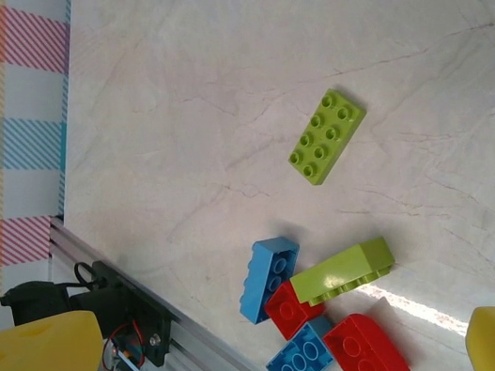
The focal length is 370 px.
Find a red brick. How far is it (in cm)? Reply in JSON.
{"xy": [290, 308], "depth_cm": 27.2}
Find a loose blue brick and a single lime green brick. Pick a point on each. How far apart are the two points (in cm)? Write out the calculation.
Loose blue brick: at (267, 277), depth ≈ 27.6 cm
Single lime green brick: at (326, 136), depth ≈ 25.8 cm
Offset in the image plane ≈ 11.1 cm
Depth offset = 27.6 - 25.8 = 1.8 cm
Total distance = sqrt(offset in the image plane^2 + depth offset^2) = sqrt(11.1^2 + 1.8^2) = 11.2 cm
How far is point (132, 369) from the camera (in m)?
0.478
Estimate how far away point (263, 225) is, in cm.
31.9
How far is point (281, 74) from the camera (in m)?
0.300
